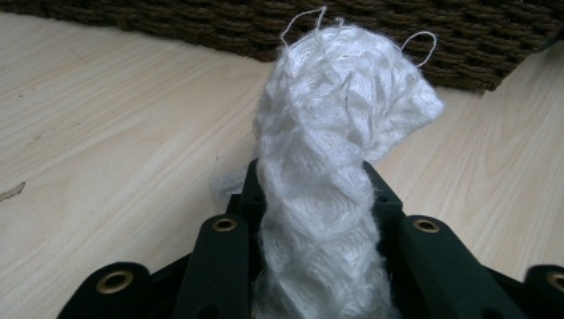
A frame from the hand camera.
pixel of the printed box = can't see any printed box
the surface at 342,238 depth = 6.6 cm
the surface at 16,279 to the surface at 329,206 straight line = 14.8 cm
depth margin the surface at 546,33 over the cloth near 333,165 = 12.5 cm
